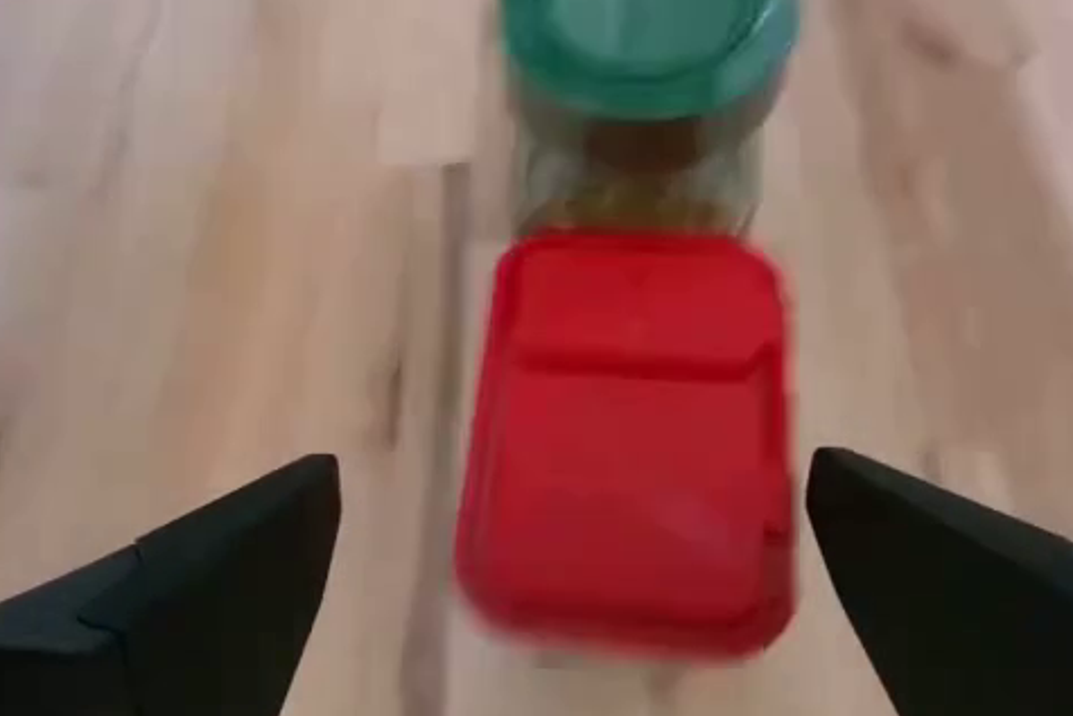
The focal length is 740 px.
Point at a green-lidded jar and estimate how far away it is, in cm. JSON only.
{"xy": [649, 28], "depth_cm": 10.4}
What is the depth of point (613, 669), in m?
0.168
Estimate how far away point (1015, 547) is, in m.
0.073
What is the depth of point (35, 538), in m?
0.196
